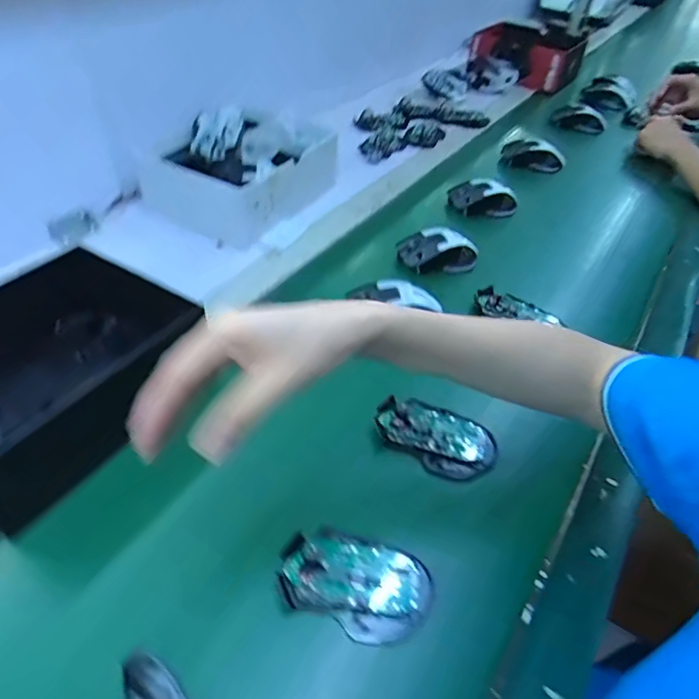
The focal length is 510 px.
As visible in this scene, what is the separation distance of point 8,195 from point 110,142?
0.171 meters

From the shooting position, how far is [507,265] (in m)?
0.861

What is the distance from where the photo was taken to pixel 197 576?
0.464m

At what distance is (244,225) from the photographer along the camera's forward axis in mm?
709

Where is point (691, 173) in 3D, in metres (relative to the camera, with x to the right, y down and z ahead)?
(0.575, -0.295, 0.868)

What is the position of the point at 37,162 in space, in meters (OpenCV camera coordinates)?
(-0.439, -0.263, 0.731)

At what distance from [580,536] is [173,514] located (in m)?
0.358

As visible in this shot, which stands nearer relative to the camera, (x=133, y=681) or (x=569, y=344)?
(x=133, y=681)

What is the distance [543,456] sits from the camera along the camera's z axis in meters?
0.486

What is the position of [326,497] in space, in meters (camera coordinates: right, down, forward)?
(-0.022, 0.139, 0.480)

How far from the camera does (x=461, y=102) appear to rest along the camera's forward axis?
1.145 meters

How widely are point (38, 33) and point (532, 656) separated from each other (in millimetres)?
854

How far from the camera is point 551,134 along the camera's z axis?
3.231ft

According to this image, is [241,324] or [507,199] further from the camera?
[507,199]

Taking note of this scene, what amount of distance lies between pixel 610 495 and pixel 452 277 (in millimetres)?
326

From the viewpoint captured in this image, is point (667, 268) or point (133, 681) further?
point (667, 268)

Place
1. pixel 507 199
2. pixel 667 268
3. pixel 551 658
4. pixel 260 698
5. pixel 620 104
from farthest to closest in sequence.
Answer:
pixel 620 104, pixel 507 199, pixel 667 268, pixel 260 698, pixel 551 658

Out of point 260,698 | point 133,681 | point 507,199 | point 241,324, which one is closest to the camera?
point 241,324

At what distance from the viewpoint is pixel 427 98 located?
1209 mm

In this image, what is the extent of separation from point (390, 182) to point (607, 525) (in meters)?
0.643

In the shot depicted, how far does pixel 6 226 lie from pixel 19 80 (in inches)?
8.02

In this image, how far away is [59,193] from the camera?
75.6 cm

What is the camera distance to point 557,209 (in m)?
0.832
